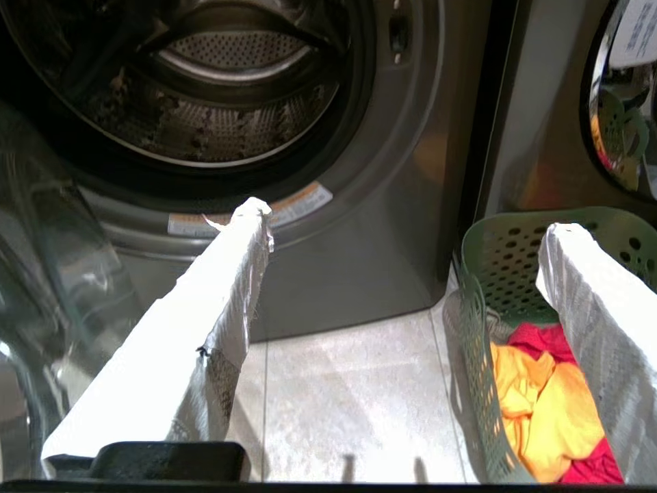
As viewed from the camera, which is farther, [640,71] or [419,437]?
[419,437]

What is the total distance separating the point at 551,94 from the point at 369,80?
211 mm

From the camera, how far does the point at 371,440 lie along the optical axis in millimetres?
755

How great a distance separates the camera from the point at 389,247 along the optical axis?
2.268 ft

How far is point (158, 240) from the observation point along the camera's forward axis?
25.46 inches

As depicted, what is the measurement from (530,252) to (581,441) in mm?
279

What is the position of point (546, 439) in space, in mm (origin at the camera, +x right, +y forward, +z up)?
(292, 571, -260)

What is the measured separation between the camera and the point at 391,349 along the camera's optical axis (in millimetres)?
853

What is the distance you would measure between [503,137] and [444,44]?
163 millimetres

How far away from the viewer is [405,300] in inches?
32.02

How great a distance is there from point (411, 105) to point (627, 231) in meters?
0.38

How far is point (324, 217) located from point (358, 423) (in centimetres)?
38.0

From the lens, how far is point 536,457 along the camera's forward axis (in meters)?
0.57

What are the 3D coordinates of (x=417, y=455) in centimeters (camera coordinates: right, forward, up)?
(14.7, 72.7, -34.8)

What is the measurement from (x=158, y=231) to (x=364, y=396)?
0.45 metres

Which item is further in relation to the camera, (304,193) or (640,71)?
(304,193)

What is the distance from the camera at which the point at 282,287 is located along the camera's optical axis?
724 mm

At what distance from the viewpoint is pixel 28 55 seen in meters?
0.57

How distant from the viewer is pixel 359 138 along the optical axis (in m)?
0.57

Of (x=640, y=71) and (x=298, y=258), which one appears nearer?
(x=640, y=71)

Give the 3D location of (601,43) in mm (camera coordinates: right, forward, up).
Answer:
(277, 431, 207)
